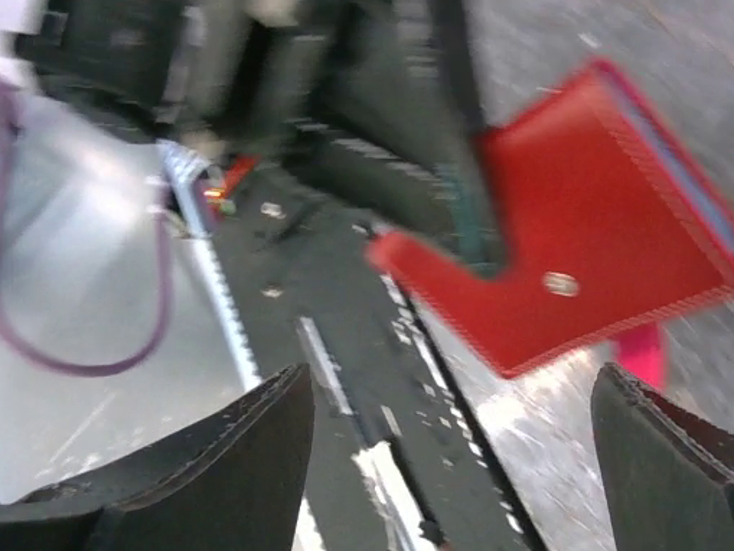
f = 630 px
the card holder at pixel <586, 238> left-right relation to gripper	right
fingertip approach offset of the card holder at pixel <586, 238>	50 millimetres
